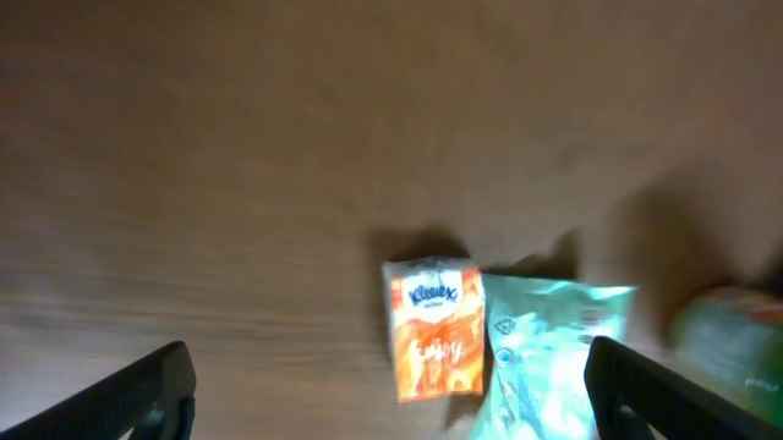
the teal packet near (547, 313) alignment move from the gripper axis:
Right 3.4 inches / down 2.7 inches
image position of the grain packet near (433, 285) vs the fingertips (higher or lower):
Higher
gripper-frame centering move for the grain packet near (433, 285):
Right 0.9 inches / down 2.0 inches
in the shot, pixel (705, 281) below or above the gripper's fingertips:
Above
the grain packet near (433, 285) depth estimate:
8.2 inches
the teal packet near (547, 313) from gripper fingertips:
5.9 inches
